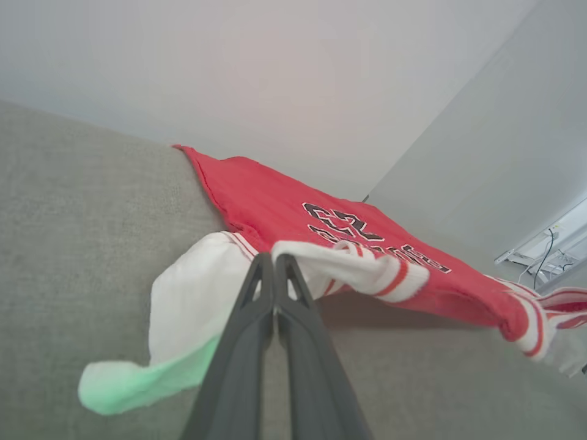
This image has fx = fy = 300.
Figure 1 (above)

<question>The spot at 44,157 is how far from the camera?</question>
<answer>24.9 centimeters</answer>
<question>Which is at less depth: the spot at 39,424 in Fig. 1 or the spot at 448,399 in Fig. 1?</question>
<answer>the spot at 39,424 in Fig. 1</answer>
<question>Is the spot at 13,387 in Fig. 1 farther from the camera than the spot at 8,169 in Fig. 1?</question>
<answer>no</answer>
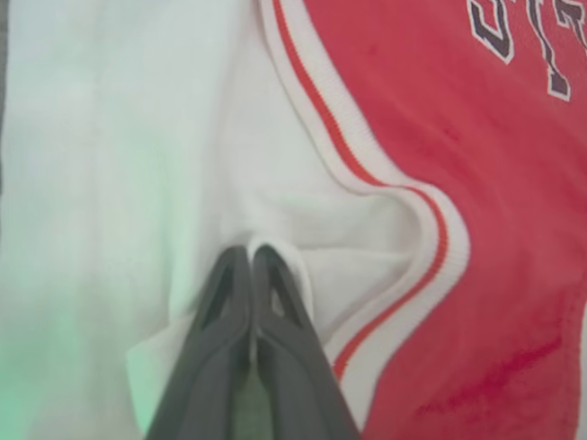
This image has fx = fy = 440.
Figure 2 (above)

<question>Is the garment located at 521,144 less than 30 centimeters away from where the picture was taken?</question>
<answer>yes</answer>
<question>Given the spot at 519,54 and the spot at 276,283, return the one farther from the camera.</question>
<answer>the spot at 519,54</answer>
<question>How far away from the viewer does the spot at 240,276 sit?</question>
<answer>8.1 centimeters</answer>
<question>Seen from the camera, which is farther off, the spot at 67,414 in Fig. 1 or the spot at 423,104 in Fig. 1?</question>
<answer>the spot at 423,104 in Fig. 1</answer>
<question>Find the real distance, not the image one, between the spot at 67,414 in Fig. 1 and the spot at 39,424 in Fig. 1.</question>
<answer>1.2 centimeters</answer>
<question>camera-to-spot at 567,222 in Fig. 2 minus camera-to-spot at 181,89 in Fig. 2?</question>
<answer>5.8 centimeters</answer>
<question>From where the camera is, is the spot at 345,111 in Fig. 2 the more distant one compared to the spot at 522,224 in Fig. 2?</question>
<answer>no</answer>
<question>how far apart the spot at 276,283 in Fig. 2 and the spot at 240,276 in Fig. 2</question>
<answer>0.7 centimeters</answer>
